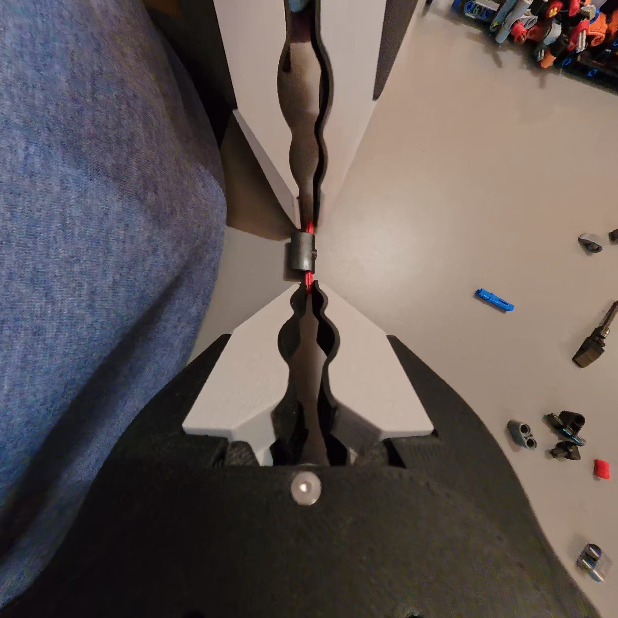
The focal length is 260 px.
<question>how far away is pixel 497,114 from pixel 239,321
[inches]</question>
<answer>9.7</answer>
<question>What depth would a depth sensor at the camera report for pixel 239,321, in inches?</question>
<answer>5.8</answer>
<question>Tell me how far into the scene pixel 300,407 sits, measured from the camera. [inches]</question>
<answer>5.6</answer>
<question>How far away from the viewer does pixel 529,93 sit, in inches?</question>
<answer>8.1</answer>
